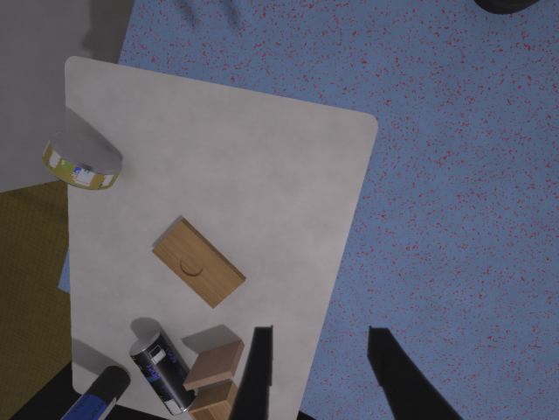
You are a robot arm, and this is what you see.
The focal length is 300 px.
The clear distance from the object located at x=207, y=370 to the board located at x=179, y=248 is 7.2 cm.
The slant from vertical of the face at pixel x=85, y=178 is 47 deg.
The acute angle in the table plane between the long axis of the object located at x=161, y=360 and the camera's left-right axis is 63 deg.
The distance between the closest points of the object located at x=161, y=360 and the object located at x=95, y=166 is 24.7 cm.
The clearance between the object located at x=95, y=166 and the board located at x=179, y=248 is 10.0 cm.
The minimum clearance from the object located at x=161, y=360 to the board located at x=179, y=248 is 10.1 cm.
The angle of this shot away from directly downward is 18 deg.
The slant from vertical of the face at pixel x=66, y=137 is 0 deg.
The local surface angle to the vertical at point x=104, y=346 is 90 deg.
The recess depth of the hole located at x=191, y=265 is 0.5 cm.
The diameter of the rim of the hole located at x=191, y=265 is 3.7 cm.
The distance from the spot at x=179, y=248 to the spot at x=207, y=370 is 19.0 cm.
